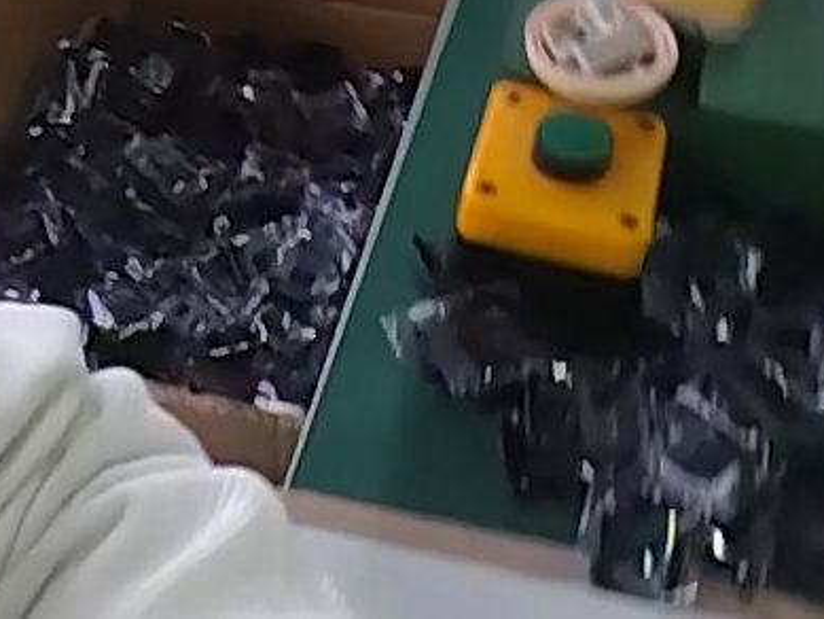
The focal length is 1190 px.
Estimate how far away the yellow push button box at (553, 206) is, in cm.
45.4
